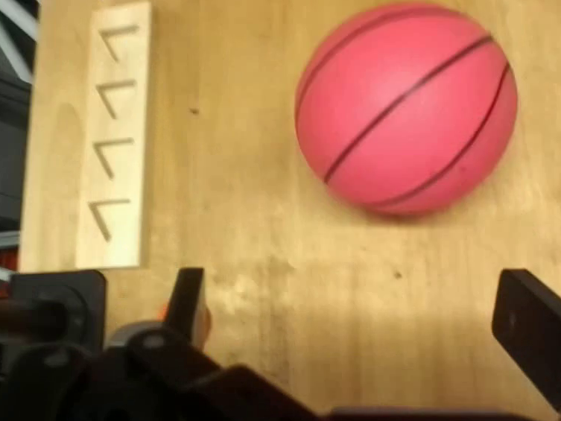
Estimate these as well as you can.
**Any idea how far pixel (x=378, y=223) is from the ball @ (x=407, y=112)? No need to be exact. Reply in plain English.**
The Euclidean distance from pixel (x=378, y=223) to the ball @ (x=407, y=112) measures 5 inches.

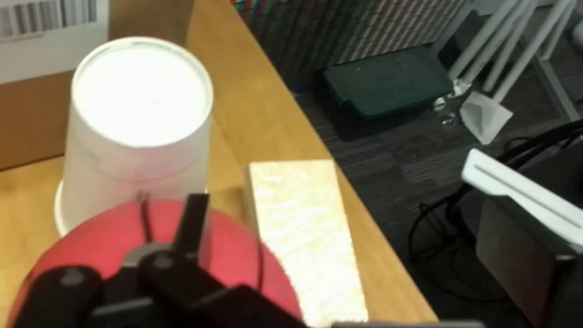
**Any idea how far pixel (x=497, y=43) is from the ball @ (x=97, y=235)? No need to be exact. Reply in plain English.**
The Euclidean distance from pixel (x=497, y=43) to the ball @ (x=97, y=235) measures 65 inches.

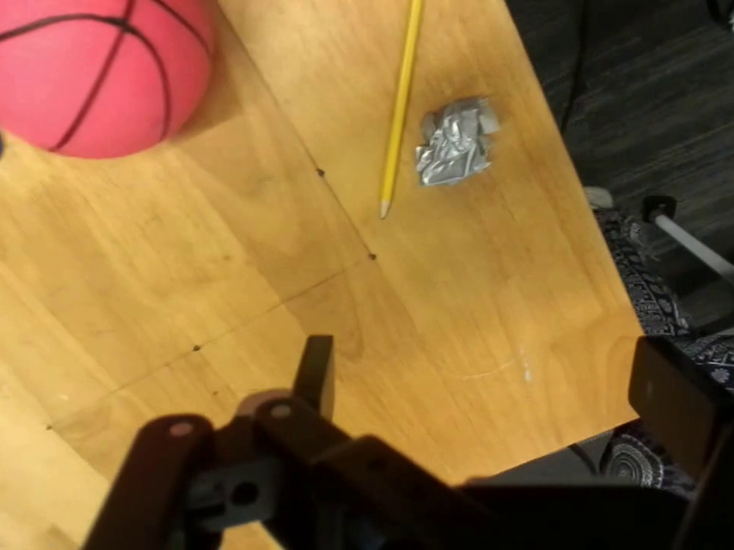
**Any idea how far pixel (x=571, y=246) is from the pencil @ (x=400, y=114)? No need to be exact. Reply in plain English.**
The Euclidean distance from pixel (x=571, y=246) to the pencil @ (x=400, y=114) measures 6 inches.

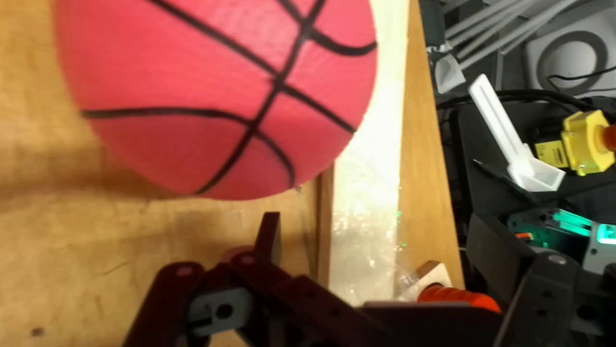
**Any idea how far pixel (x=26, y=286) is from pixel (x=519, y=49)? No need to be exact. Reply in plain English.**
The Euclidean distance from pixel (x=26, y=286) to pixel (x=519, y=49) measures 94 inches.

